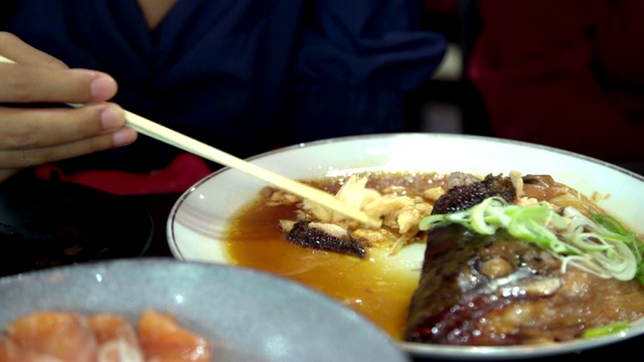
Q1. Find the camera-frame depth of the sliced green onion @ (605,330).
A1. 515 mm

